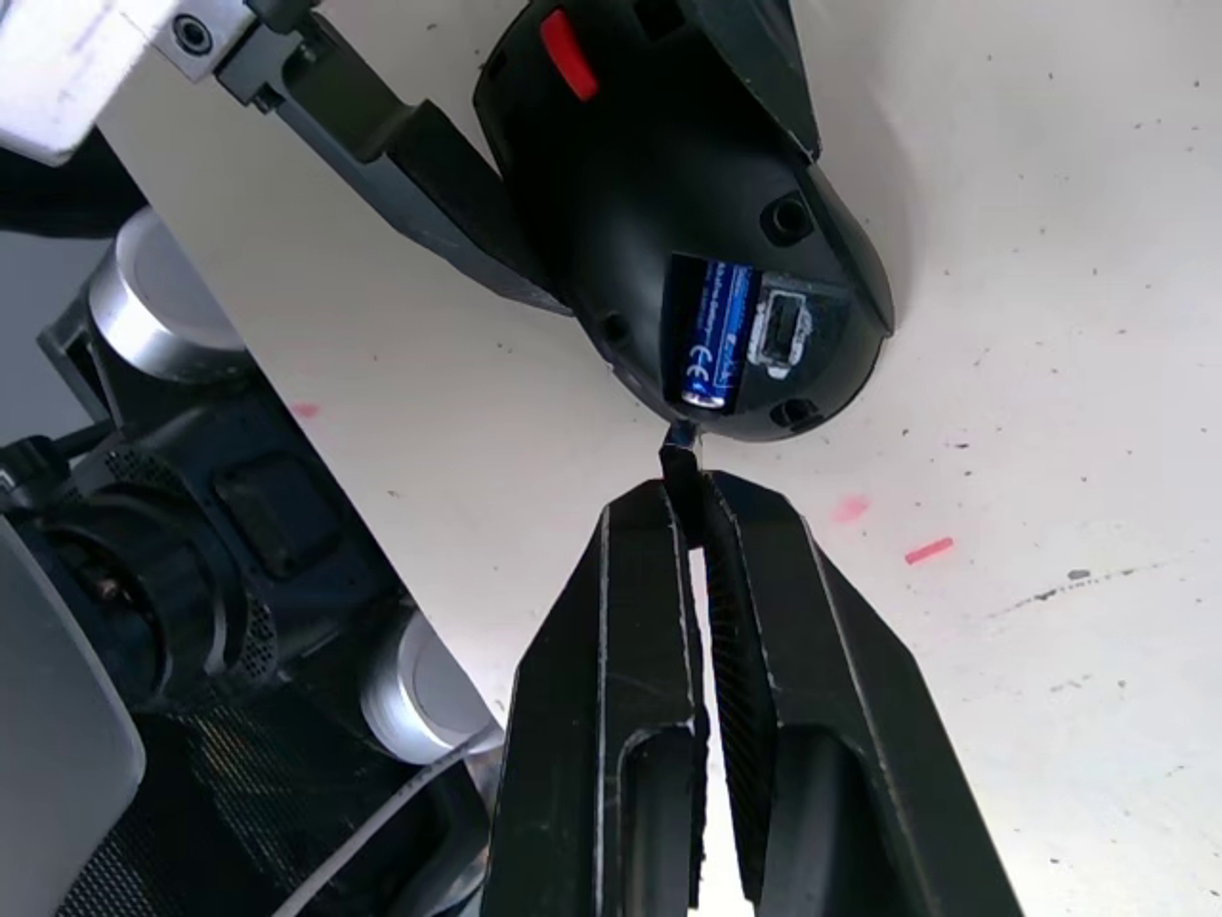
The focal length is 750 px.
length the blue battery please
3.2 cm

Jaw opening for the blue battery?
1.0 cm

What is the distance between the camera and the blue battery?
15.8 cm

